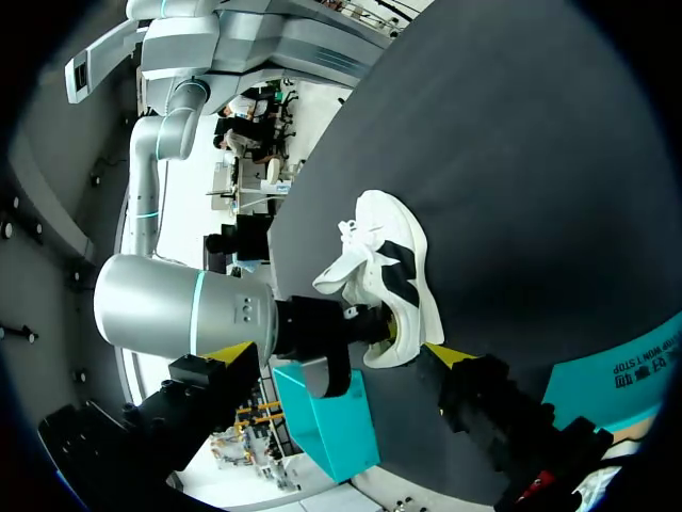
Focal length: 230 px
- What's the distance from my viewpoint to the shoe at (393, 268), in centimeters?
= 31.0
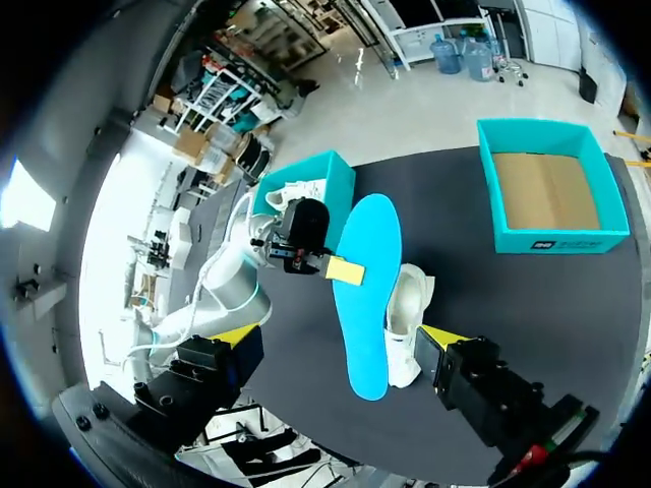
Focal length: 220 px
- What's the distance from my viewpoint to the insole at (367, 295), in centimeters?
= 23.1
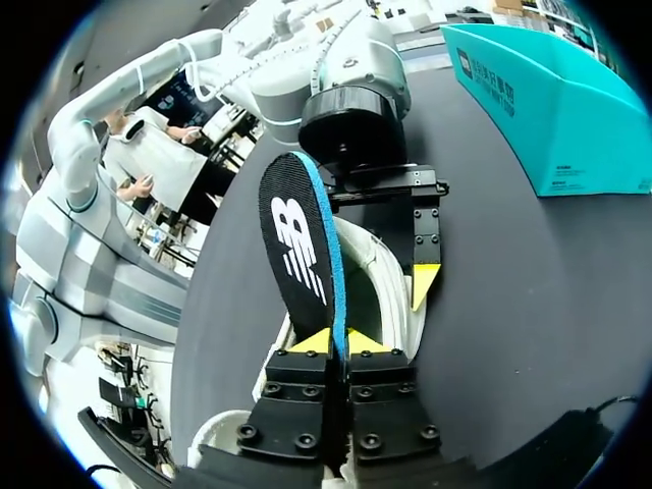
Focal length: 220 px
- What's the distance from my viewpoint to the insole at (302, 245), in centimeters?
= 11.3
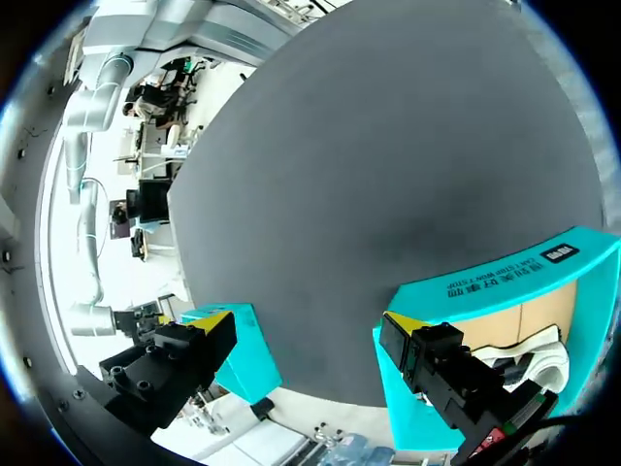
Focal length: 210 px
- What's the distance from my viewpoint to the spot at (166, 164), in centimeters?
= 266.7
